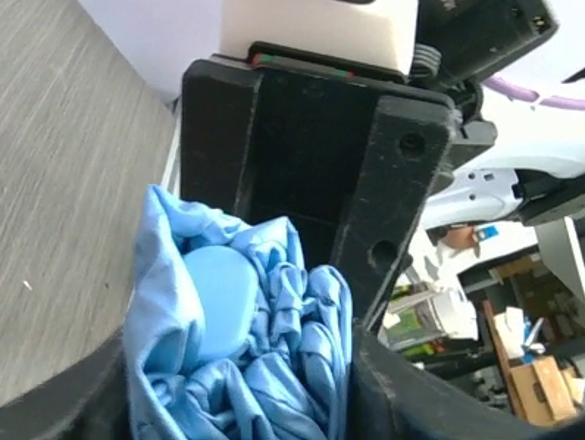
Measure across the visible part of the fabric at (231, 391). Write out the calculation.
Physical size: about 3.8 cm
Edge pixels: (130, 391), (347, 391)
Apparent size = 347 - 130 = 217 px
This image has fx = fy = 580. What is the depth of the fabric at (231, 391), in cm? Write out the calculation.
Distance from the camera = focal length * physical size / apparent size = 580 * 3.8 / 217 = 10.2 cm
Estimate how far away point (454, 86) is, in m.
0.242
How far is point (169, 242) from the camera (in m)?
0.103
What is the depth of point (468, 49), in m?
0.220
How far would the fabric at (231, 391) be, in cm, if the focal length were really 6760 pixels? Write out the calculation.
Distance from the camera = focal length * physical size / apparent size = 6760 * 3.8 / 217 = 118.4 cm
